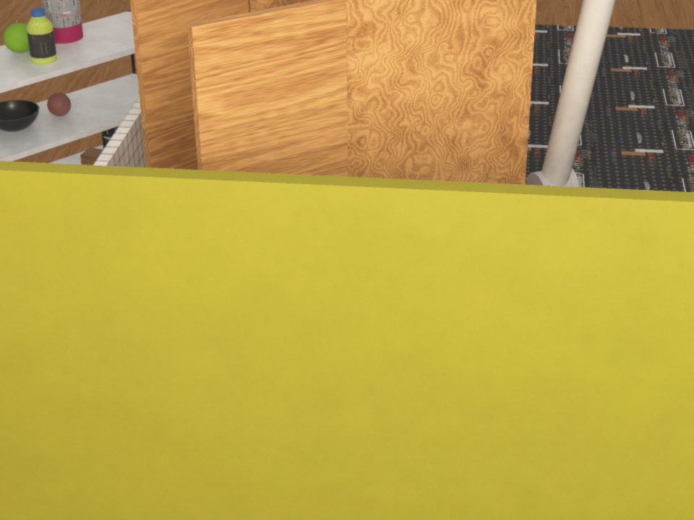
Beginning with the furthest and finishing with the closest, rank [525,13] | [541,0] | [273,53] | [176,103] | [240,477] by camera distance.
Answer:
1. [541,0]
2. [176,103]
3. [525,13]
4. [273,53]
5. [240,477]

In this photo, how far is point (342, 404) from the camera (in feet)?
4.497

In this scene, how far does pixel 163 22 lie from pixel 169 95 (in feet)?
0.371

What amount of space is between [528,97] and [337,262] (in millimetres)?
566

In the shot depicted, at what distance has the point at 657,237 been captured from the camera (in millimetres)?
1231

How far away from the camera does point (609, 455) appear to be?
1.360 meters

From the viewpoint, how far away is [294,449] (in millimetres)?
1407

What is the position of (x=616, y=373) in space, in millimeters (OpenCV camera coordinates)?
(266, 113, 1310)

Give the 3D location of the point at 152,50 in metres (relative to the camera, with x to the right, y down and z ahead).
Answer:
(-0.278, -0.299, 1.892)

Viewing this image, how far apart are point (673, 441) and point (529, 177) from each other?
0.836 metres

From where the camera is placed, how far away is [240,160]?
160.3 cm

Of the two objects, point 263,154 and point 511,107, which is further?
point 511,107

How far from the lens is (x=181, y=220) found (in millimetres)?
1285

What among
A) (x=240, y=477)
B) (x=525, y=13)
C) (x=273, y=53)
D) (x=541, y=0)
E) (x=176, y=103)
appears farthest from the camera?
(x=541, y=0)

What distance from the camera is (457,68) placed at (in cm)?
168.7

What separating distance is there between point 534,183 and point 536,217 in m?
0.880

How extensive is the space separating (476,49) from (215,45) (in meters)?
0.356

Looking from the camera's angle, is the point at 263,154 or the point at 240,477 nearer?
the point at 240,477

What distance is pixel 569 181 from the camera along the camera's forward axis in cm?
209.8

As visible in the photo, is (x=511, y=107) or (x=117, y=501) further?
(x=511, y=107)

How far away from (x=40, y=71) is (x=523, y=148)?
155.9cm

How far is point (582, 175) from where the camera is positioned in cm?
245.6

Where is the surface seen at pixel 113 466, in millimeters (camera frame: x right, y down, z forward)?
(-255, 227, 1450)
